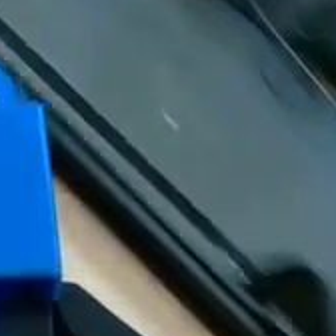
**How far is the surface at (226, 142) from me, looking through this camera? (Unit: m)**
~2.29 m

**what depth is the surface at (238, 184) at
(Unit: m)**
~2.18 m

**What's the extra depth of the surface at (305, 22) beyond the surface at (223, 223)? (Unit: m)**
~0.61 m

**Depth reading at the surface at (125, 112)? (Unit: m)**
~2.03 m

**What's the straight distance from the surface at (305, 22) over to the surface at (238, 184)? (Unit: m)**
~0.76 m

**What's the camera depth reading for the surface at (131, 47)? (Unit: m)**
~2.27 m

